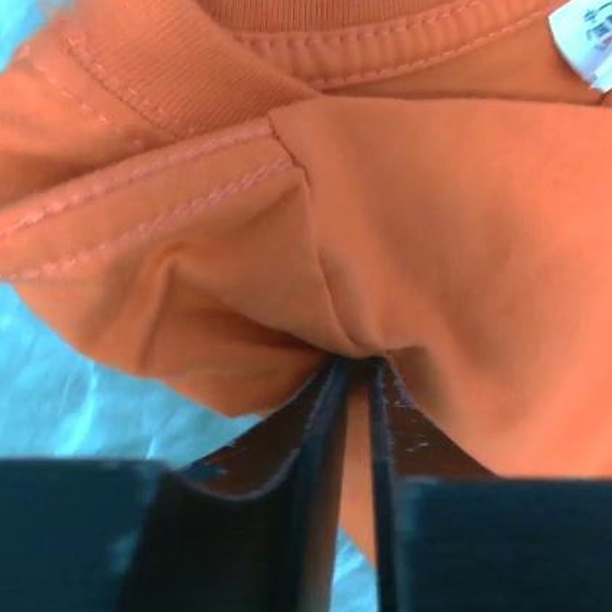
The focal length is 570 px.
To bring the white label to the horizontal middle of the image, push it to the left.
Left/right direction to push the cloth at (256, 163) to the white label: right.
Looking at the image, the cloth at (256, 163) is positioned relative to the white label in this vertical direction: down.
